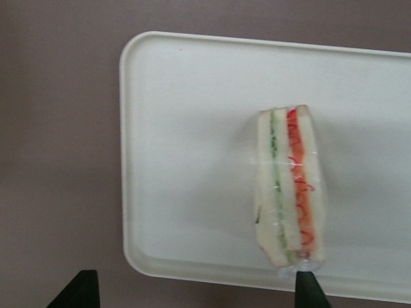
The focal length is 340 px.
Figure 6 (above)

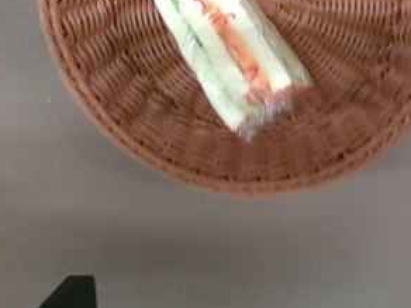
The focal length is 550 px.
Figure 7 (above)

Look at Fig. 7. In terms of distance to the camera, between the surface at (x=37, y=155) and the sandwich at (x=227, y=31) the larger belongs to the surface at (x=37, y=155).
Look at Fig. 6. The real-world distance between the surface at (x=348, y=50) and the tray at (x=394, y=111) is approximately 7.6 cm.
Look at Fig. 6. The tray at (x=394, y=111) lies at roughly 31.3 cm from the camera.
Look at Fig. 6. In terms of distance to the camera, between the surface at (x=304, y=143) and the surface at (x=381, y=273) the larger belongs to the surface at (x=381, y=273).
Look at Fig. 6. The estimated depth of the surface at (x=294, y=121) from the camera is 31.4 cm.
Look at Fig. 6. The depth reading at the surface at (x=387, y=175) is 33.2 cm.
